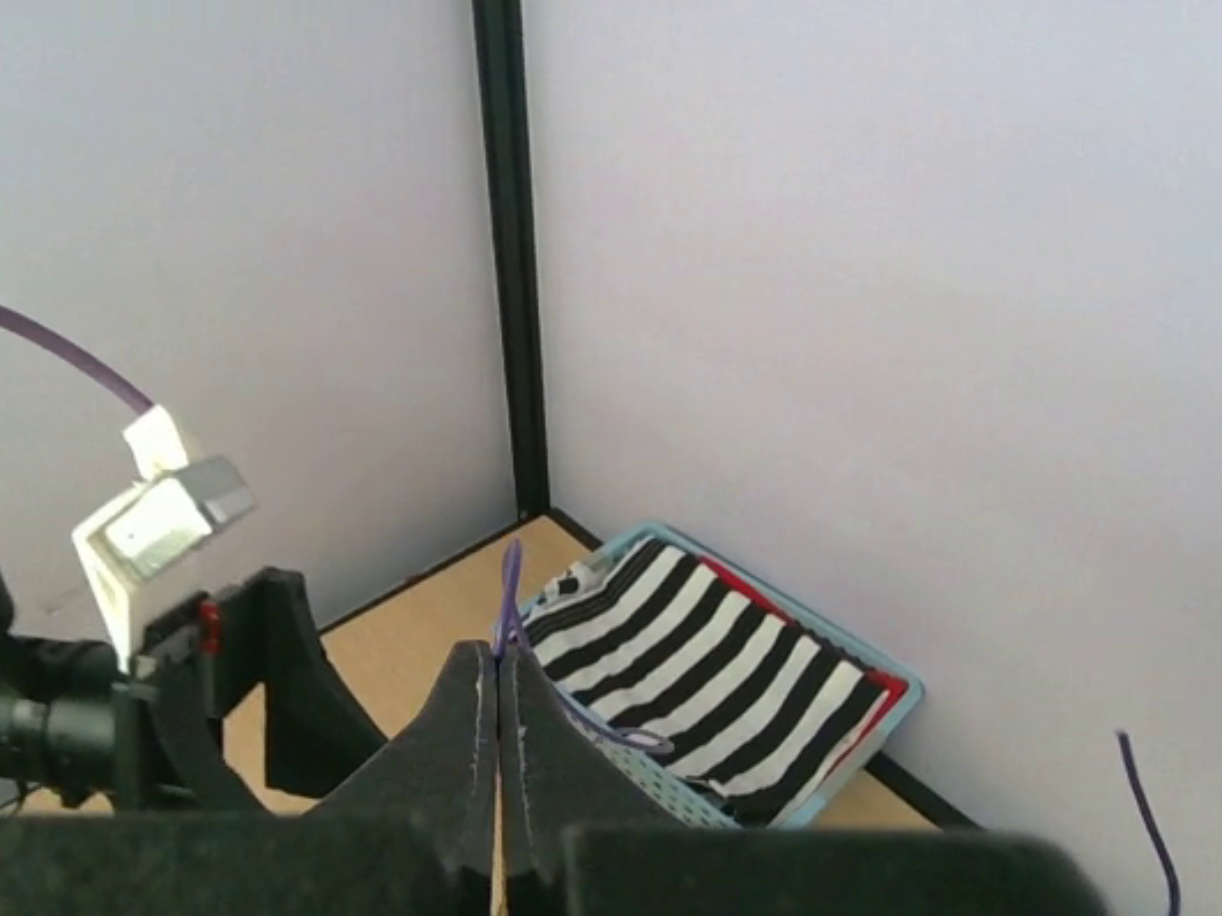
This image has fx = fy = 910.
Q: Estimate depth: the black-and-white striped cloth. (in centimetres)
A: I'd say 78.5 cm.
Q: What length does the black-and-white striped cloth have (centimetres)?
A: Probably 27.7 cm.
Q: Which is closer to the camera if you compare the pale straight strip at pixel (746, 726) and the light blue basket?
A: It's the pale straight strip.
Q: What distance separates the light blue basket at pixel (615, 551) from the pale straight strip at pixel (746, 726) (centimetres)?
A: ~20.9 cm
